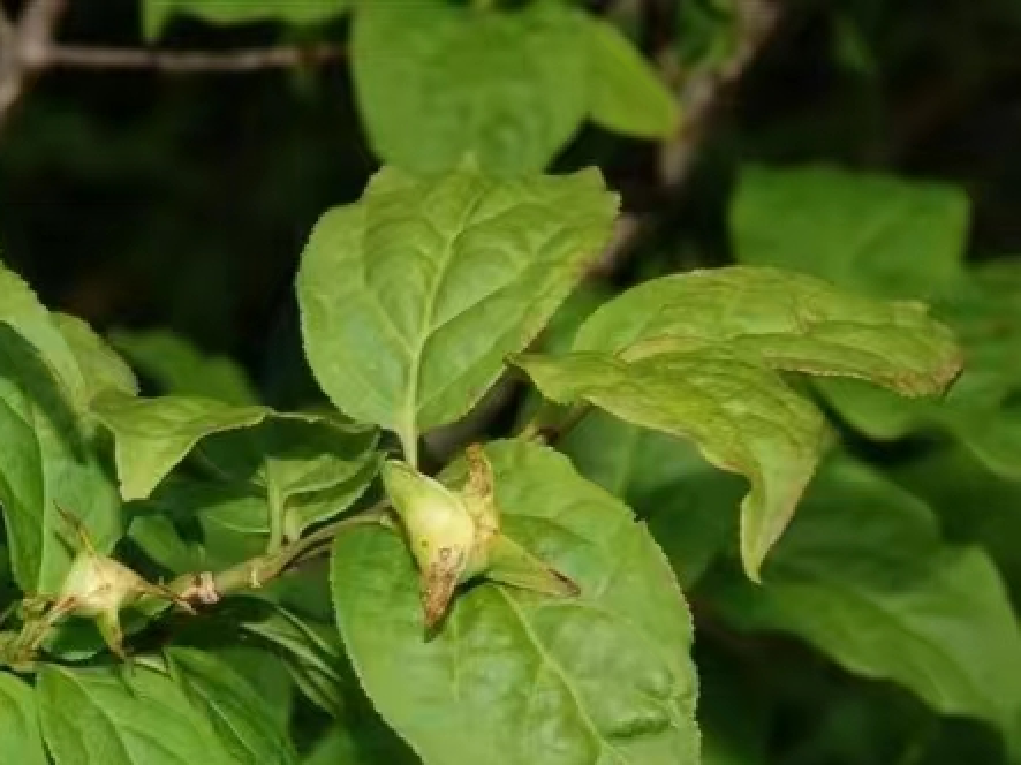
- What does the green fruit capsule near (x=462, y=535) measure lengthwise?
- Approx. 1.0 inches.
- Tell me the distance between the green leaf near (x=540, y=664) and the thin twig near (x=192, y=58).
- Approx. 12.2 inches.
- For this photo, is the thin twig near (x=192, y=58) or the green leaf near (x=540, y=664) closer to the camera?
- The green leaf.
- Depth estimate for the green fruit capsule near (x=462, y=535), please.
- Approx. 18.4 inches.
